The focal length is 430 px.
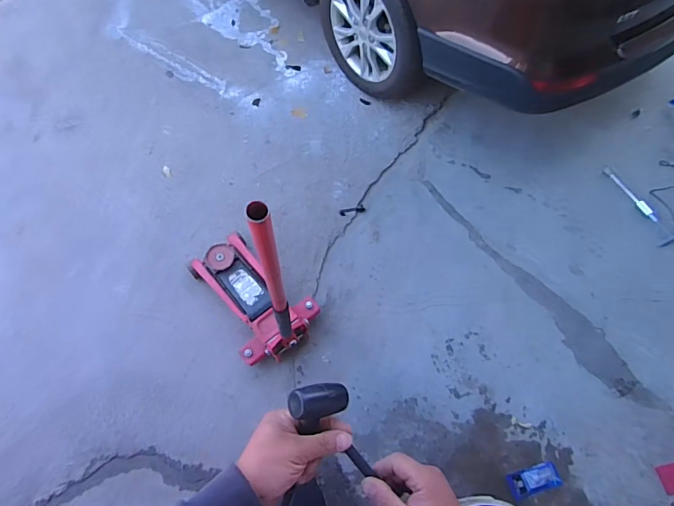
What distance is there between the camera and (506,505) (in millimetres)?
994

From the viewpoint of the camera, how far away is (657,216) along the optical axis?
173.0 cm

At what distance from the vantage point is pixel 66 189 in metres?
2.029

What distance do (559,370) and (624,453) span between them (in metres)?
0.300

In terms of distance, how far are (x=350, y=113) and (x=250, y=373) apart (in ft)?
4.371

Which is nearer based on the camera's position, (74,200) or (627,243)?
(627,243)

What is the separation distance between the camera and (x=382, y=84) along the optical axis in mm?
2099

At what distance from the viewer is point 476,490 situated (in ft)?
4.380

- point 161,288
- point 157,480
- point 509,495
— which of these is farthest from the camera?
point 161,288

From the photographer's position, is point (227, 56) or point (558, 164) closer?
point (558, 164)

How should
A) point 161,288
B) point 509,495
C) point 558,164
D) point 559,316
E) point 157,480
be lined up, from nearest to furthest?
point 509,495 < point 157,480 < point 559,316 < point 161,288 < point 558,164

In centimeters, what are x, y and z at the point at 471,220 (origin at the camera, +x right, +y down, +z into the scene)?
(57.9, -14.1, 185.5)

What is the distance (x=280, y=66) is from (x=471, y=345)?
1.783 m

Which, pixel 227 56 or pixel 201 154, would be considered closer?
pixel 201 154

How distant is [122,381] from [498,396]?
53.30 inches

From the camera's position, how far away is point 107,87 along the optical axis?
2284 millimetres

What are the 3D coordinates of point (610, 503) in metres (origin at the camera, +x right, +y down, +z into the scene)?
(0.829, 0.759, 1.277)

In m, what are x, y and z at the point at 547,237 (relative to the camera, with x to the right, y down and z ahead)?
(0.860, -0.063, 1.753)

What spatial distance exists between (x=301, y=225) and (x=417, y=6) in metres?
0.978

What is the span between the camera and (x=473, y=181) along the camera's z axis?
196.4 cm

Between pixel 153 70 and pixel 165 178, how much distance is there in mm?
775

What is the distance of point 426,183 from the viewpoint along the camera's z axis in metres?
1.954

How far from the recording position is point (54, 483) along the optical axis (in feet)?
4.711
